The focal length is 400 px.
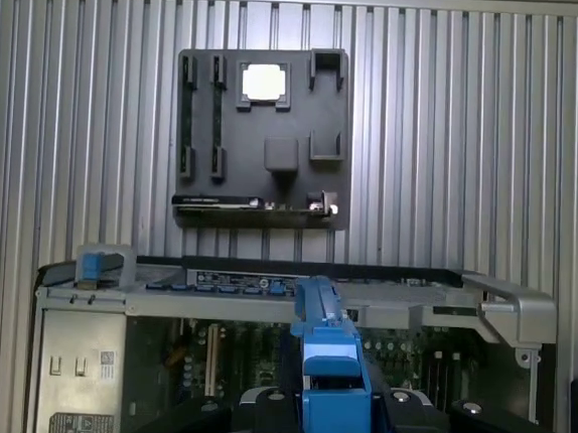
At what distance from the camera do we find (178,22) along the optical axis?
0.486 meters

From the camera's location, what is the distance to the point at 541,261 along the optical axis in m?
0.472

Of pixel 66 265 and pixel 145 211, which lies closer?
pixel 66 265

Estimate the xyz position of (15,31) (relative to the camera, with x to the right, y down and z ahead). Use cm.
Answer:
(-33.9, -22.9, 49.0)

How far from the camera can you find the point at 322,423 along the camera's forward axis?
11.3 cm

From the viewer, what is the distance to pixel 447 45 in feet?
1.584

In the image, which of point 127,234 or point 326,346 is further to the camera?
point 127,234

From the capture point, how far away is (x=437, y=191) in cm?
47.4

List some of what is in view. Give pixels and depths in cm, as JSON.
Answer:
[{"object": "blue rail", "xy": [323, 347], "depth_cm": 12.6}]

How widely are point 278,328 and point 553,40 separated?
19.31 inches

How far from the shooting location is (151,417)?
0.380m

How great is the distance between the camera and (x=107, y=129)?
0.486 metres

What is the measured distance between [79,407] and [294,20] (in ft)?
1.510

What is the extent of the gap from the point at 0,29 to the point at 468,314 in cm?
61.6

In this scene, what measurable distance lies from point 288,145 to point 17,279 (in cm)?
38.9

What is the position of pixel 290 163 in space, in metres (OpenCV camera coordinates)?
(0.001, -0.045, 0.338)

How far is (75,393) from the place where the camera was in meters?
0.317

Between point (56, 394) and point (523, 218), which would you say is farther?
point (523, 218)
